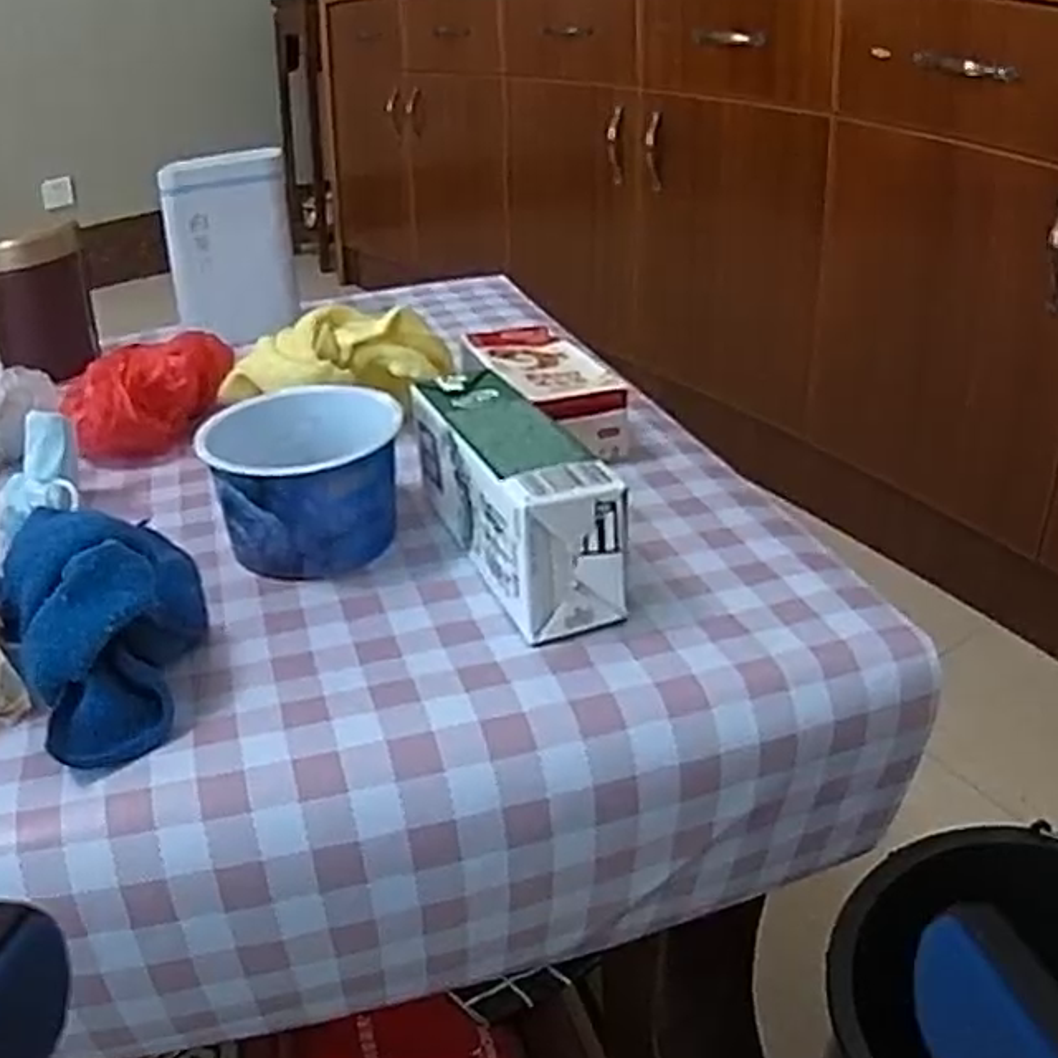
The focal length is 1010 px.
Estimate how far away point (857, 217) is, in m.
1.100
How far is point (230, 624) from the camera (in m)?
0.363
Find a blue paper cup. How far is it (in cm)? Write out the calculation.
Location: (295, 514)
Edge pixels: (214, 481), (395, 481)
Apparent size = 395 - 214 = 181 px
True size ≈ 6.8 cm
Distance from the camera = focal length * true size / apparent size = 1010 * 6.8 / 181 = 37.9 cm
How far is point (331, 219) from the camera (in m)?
2.432
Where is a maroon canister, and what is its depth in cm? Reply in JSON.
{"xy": [37, 275], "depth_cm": 57.0}
